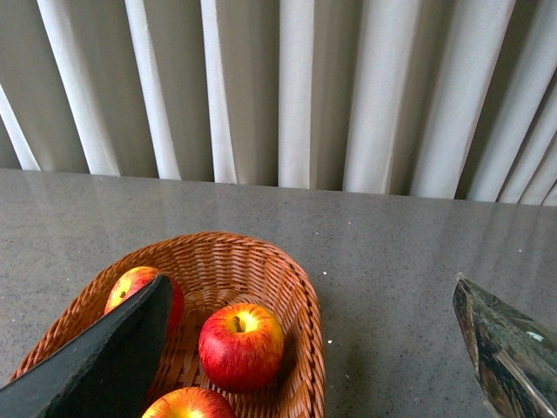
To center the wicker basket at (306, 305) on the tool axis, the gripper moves 0.019 m right and 0.169 m down.
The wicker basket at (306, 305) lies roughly 0.235 m from the fingertips.
